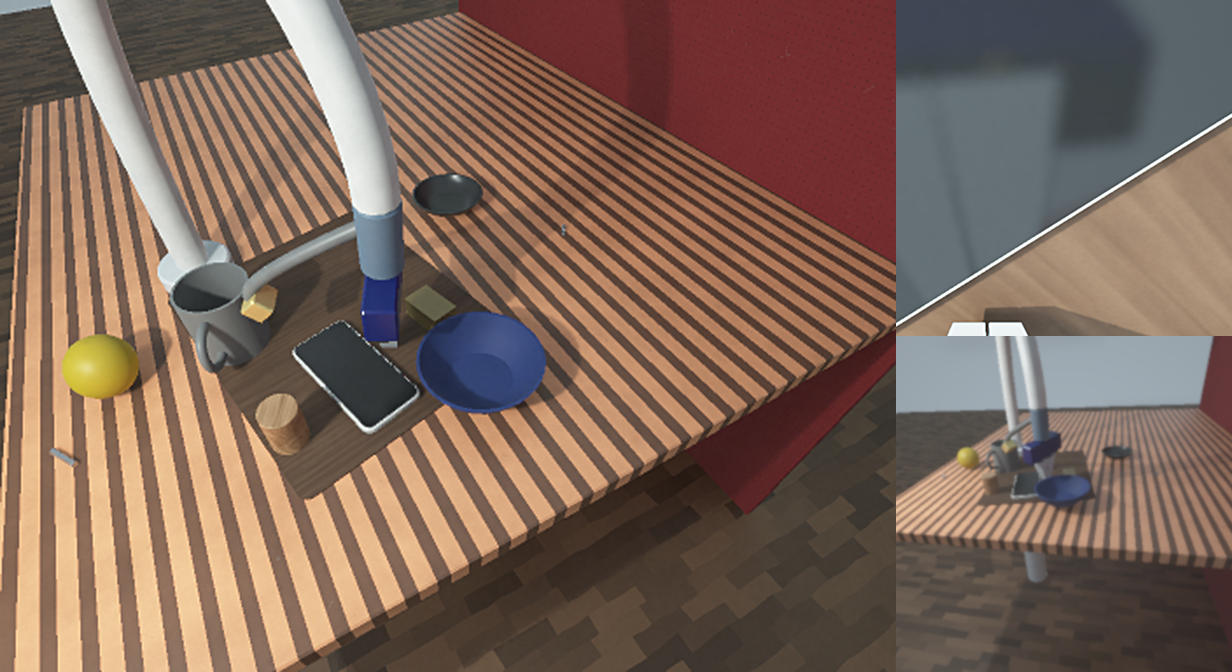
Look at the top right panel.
How far away does the spot at (1063, 265) sit from the point where this was shot (millimetres)? Use a full sentence.
The spot at (1063, 265) is at a depth of 123 mm.
The spot at (947, 14): less than 52 mm from camera? Write 1 for yes and 0 for no.
0
Give me the range from the camera to the spot at (1231, 236). Measure in millimetres. Use a full sentence.
The depth of the spot at (1231, 236) is 125 mm.
How much more remote from the camera is the spot at (1202, 308) than the spot at (1183, 197) (millimetres)? Use a full sentence.
With the spot at (1183, 197) set to zero depth, the spot at (1202, 308) sits at 20 mm.
How much distance separates the camera from the spot at (1207, 258) (millimetres)? Use a full sentence.
As far as I can tell, the spot at (1207, 258) is 128 mm from the camera.
How distant is the spot at (1207, 258) from the spot at (1063, 265) (millimetres)? Use a full sentence.
Taking depth into account, the spot at (1063, 265) and the spot at (1207, 258) are 24 mm apart.
What depth does the camera see the spot at (1088, 225) at (millimetres)? Use a full sentence.
The camera is separated from the spot at (1088, 225) by 117 mm.
What is the Euclidean distance between the spot at (947, 14) and the spot at (1231, 236) (millimetres)? Use a full sentence.
In the real scene, the spot at (947, 14) and the spot at (1231, 236) are separated by 66 mm, point to point.
